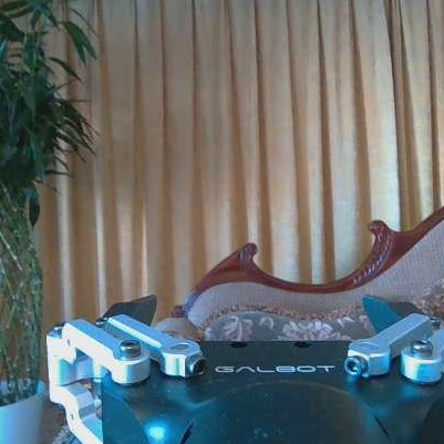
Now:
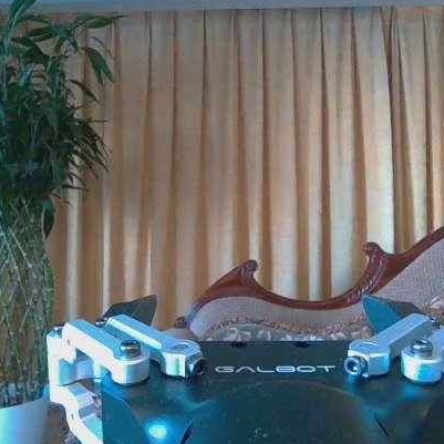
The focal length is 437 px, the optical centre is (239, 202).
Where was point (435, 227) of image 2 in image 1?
[443, 202]
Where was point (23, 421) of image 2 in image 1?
[16, 421]
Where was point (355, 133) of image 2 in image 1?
[356, 106]
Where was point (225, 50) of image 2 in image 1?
[215, 22]
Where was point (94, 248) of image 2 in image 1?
[86, 237]
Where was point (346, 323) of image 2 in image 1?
[352, 307]
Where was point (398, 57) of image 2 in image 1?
[399, 23]
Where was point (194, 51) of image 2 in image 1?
[182, 24]
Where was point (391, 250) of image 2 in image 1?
[397, 228]
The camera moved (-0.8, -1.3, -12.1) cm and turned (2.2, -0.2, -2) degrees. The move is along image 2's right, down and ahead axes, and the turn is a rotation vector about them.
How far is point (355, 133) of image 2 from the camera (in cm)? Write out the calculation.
Same point in image 1: (356, 106)
Lens distortion: small
With the camera's turn undone = (356, 106) rotated by (-2.2, 0.2, 2) degrees = (360, 127)
Disparity in y = 127 - 133 = -6 px, too small to triangulate
Estimated depth ~ 254.8 cm
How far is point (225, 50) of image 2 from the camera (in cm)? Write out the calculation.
Same point in image 1: (215, 22)
Lens distortion: small
With the camera's turn undone = (215, 22) rotated by (-2.2, 0.2, 2) degrees = (223, 41)
Disparity in y = 41 - 50 = -9 px, too small to triangulate
Estimated depth ~ 260.3 cm
